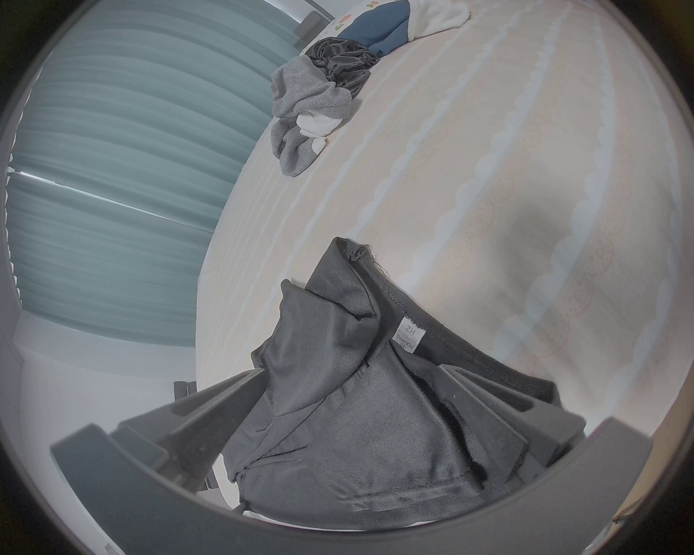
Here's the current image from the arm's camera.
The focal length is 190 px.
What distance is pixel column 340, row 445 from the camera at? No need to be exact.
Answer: Maybe 5 in.
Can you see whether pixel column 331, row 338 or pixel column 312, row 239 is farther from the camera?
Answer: It's pixel column 312, row 239.
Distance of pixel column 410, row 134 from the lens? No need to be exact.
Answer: Roughly 6 in.
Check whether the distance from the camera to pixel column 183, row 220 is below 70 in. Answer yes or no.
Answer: yes
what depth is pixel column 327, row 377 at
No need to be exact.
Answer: Somewhere near 6 in.
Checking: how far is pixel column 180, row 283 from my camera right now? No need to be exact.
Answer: 57 in, roughly.
